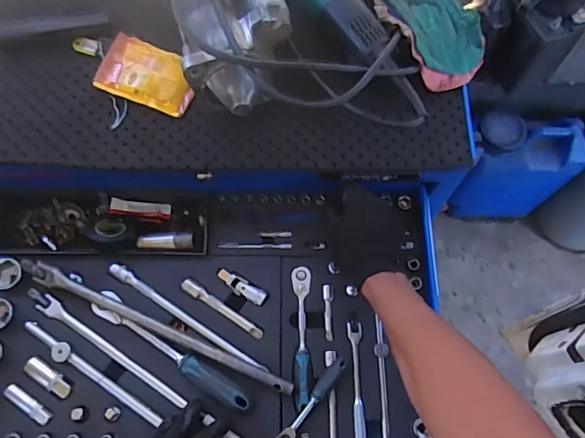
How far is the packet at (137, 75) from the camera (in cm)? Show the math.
Opposite edges: (102, 59), (194, 96)
Physical span ≈ 12.8 cm
Span in the image = √((194 − 102)² + (96 − 59)²) = 99 px
Focal length ≈ 480 px
Depth = focal length × physical span ÷ span in the image = 480 × 12.8 ÷ 99 = 62.1 cm
